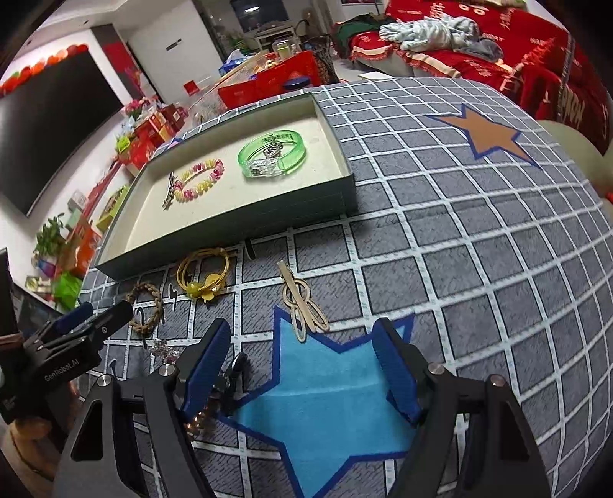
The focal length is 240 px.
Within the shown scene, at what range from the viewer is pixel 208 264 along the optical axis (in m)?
0.194

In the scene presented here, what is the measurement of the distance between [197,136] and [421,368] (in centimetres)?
37.7

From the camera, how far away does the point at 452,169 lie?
0.579 feet

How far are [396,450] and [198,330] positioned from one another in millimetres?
158

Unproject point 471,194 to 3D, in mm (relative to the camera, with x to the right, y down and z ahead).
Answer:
(147, -58, 157)

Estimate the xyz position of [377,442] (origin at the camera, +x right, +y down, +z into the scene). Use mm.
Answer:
(42, 99, 96)

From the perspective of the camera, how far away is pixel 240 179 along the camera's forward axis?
23.9 centimetres

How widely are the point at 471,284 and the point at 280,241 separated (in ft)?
0.471

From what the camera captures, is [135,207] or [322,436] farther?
[135,207]

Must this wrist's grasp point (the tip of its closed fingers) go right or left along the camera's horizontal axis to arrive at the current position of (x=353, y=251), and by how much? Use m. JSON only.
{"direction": "right", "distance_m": 0.036}

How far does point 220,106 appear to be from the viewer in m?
0.662

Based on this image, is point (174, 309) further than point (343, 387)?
Yes

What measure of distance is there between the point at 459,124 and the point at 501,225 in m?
0.169

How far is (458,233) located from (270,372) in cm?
16.2

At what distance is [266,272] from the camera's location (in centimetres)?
17.3

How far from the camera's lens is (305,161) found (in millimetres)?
226

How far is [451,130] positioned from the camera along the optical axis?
206 mm

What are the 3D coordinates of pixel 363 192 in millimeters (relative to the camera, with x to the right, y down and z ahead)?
(53, -59, 188)

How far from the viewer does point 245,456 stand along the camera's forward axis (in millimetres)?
107

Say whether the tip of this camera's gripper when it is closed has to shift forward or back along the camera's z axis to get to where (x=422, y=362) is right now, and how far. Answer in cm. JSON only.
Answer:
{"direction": "back", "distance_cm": 5.3}

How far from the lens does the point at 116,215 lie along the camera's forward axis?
24.6cm

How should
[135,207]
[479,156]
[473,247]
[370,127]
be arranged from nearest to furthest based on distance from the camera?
[473,247] → [479,156] → [370,127] → [135,207]

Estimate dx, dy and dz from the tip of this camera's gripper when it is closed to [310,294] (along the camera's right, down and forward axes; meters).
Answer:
(0.006, -0.015, 0.025)

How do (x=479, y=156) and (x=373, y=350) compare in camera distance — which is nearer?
(x=373, y=350)

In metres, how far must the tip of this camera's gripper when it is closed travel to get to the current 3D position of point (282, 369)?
0.032

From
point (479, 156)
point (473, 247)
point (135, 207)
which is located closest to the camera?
point (473, 247)

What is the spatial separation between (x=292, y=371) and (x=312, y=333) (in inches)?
1.05
